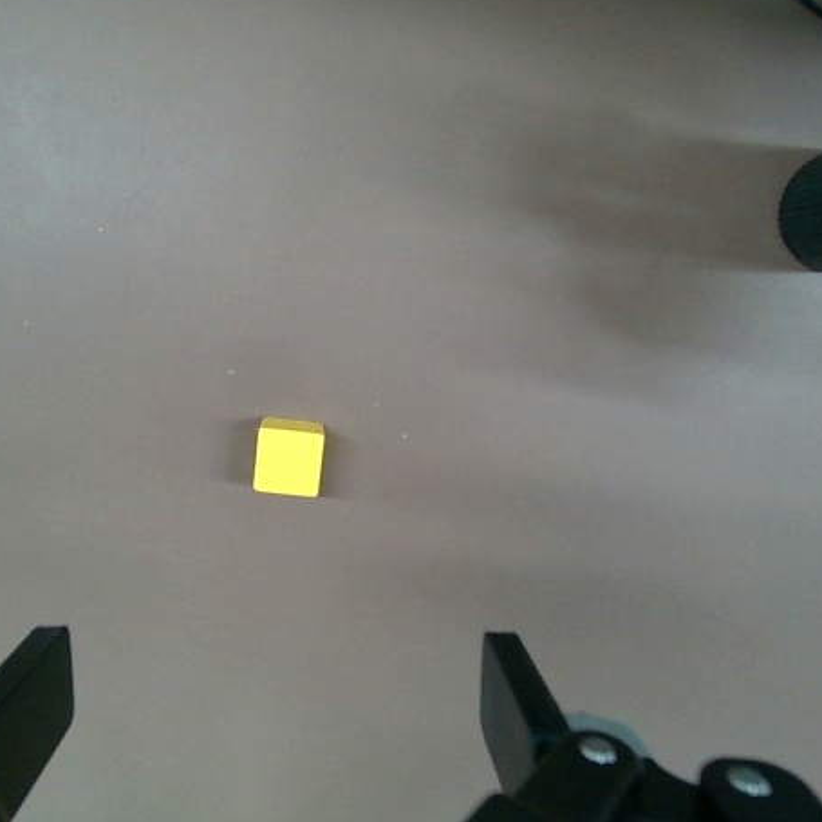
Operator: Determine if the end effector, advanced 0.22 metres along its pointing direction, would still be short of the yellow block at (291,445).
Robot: Yes
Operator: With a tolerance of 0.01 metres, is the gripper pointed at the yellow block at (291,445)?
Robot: No
